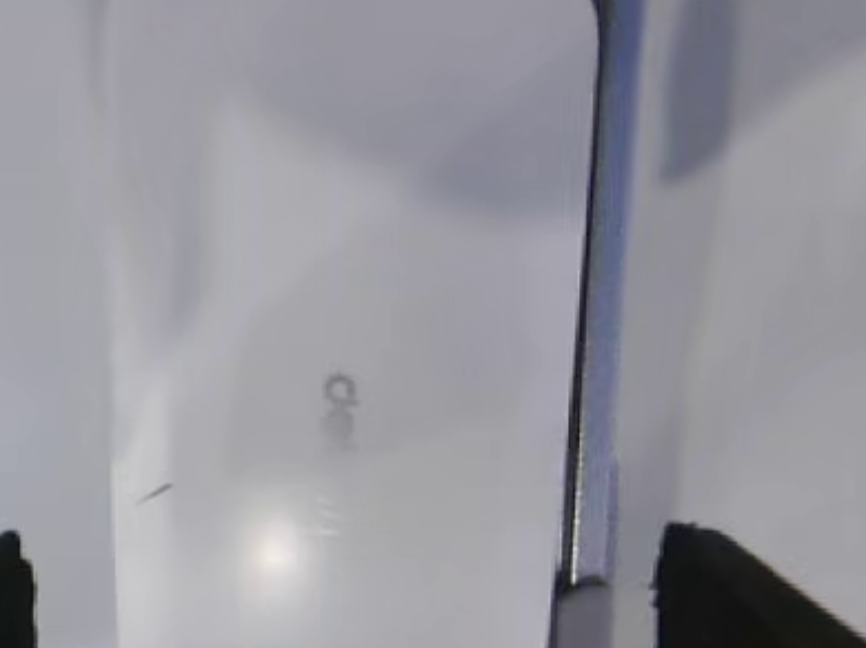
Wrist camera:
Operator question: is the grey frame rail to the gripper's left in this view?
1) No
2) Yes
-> 1
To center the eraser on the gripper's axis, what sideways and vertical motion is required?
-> right by 0.1 cm, then up by 1.8 cm
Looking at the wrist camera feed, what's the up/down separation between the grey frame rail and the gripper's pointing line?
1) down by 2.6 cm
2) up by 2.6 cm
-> 2
